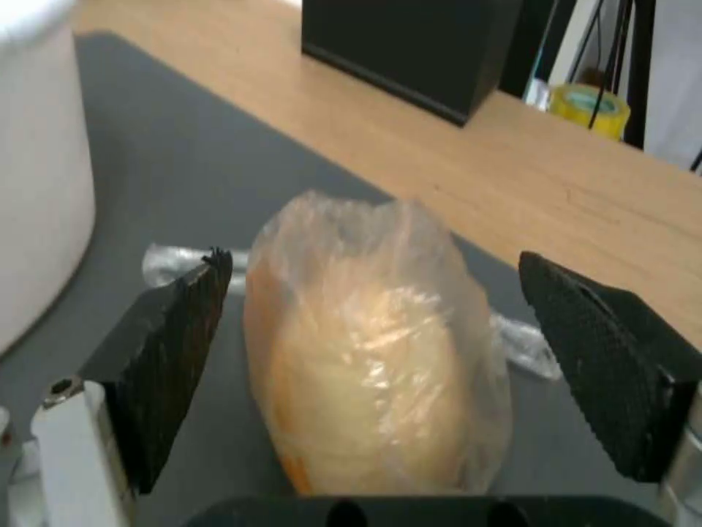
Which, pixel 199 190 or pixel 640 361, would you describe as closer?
pixel 640 361

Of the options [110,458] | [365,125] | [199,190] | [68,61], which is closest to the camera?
[110,458]

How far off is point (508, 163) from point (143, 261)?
0.286 m

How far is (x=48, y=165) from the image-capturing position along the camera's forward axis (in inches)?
5.92

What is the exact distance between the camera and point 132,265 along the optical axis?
0.623 ft

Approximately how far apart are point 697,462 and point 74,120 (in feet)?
0.779

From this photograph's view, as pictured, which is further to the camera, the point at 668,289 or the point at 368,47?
the point at 368,47

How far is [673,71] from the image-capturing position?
1.915 meters

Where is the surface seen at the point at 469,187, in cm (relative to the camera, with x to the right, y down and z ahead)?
(9.4, -4.5, 28.1)

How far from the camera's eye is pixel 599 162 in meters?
0.335

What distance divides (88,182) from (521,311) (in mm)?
247

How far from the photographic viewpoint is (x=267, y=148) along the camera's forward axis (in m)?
0.273

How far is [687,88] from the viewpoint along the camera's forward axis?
6.259ft

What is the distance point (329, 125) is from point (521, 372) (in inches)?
8.52

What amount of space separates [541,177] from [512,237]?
0.280 ft

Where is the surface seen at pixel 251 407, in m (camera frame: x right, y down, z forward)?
(-0.044, 0.048, 0.155)

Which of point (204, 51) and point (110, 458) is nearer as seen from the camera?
point (110, 458)

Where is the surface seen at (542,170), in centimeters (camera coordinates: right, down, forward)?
(16.9, -6.2, 31.1)

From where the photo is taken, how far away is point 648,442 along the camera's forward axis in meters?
0.074

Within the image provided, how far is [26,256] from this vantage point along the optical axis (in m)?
0.148

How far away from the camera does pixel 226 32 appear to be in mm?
416

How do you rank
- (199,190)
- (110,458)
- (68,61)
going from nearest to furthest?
(110,458) < (68,61) < (199,190)

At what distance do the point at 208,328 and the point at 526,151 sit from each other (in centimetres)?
31.8
